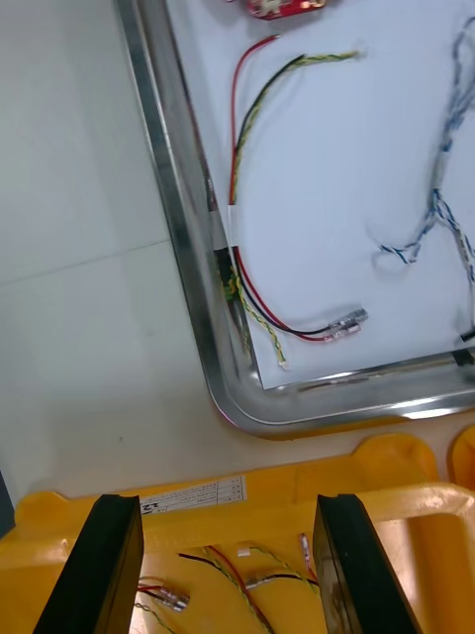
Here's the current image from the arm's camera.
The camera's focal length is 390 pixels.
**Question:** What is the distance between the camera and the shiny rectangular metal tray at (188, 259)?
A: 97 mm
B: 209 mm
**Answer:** B

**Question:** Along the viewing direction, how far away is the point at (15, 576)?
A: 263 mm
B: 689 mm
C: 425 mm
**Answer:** A

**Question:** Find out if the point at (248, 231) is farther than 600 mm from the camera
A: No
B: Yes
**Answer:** A

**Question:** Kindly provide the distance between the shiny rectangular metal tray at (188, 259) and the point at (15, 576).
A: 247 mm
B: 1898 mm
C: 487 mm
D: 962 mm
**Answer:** A

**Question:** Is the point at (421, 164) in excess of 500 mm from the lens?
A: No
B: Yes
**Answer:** A

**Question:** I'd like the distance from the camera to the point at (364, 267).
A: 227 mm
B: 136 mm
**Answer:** A

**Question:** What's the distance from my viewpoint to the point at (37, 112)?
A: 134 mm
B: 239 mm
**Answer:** B

